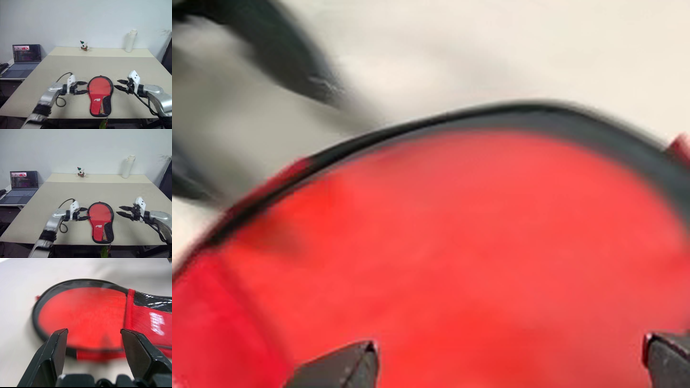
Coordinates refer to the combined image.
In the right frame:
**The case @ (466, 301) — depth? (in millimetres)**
244mm

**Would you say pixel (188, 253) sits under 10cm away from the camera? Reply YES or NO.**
NO

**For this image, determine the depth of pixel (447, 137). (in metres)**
0.299m

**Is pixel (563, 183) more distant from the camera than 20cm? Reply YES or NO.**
YES

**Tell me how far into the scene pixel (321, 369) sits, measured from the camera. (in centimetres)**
8.4cm

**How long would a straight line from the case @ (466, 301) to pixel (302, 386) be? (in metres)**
0.169m

